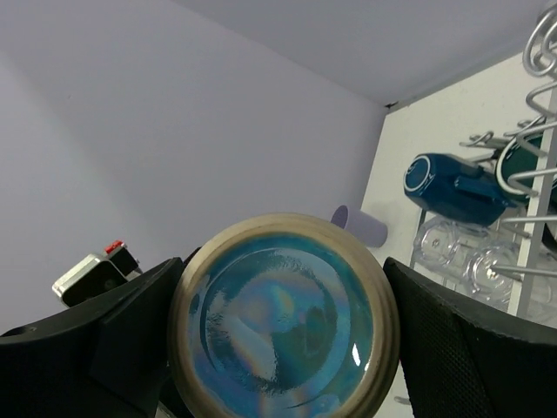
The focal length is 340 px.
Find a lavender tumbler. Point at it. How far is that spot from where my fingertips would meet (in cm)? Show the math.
Where the fingertips would meet: at (282, 255), depth ≈ 14.9 cm
Lavender tumbler: at (360, 224), depth ≈ 68.7 cm
Ahead = object depth − fingertip depth = 68.7 − 14.9 = 53.8 cm
Right of the fingertips ≈ 15.2 cm
Down from the fingertips ≈ 0.2 cm
Distance = √(ahead² + right² + down²) = √(53.8² + 15.2² + 0.2²) = 55.9 cm
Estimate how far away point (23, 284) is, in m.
0.67
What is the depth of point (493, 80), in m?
0.57
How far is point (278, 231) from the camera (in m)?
0.12
